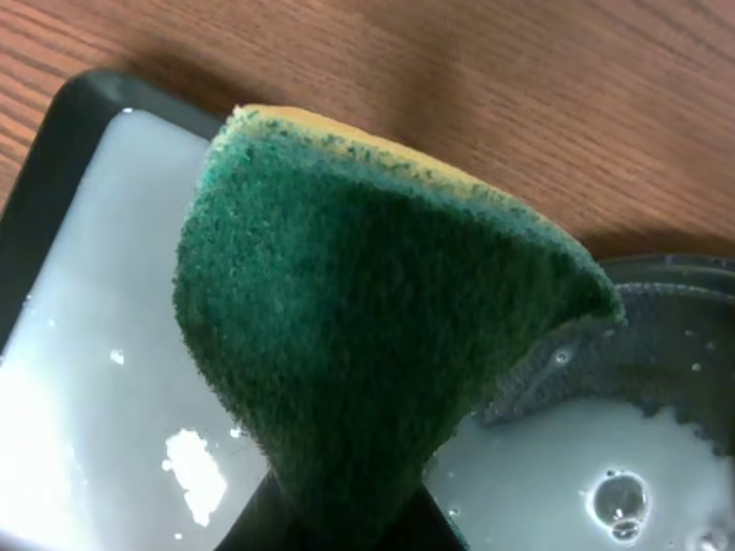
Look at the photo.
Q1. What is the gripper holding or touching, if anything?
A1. It is holding a green and yellow sponge.

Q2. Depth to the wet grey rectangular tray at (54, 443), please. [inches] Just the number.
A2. 11.0

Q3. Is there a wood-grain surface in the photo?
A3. Yes, there is.

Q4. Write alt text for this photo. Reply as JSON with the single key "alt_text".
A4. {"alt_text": "A green and yellow sponge held above a dark-rimmed tray and a round container of cloudy liquid on a wooden surface."}

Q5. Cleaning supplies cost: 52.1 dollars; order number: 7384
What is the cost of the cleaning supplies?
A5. The cleaning supplies cost 52.1 dollars.

